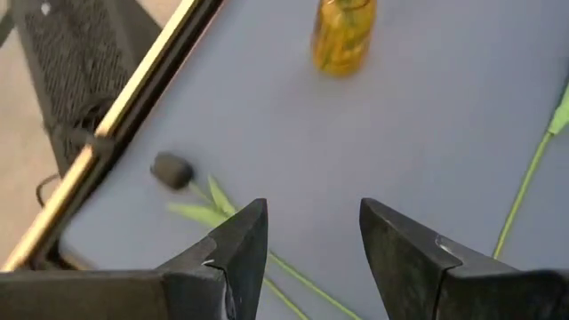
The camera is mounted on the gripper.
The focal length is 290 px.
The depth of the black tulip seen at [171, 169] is 12.5 inches.
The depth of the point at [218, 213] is 13.0 inches.
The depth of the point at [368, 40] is 11.3 inches.
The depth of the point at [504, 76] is 13.0 inches.
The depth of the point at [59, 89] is 25.5 inches.
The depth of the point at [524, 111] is 12.8 inches.
